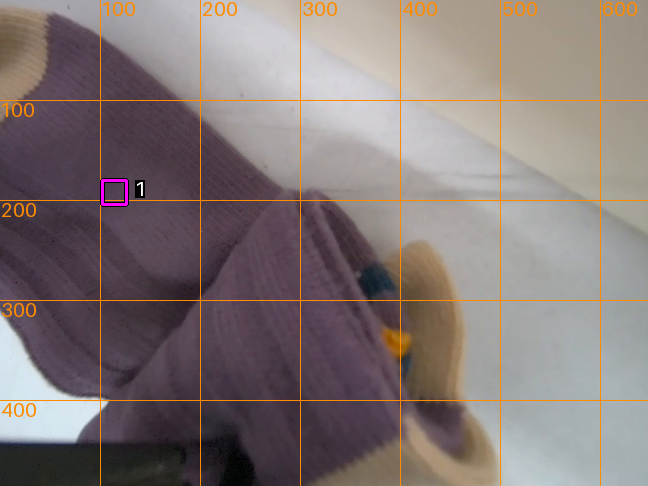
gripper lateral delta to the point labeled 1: left: 0.043 m
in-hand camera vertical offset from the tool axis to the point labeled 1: up: 0.051 m
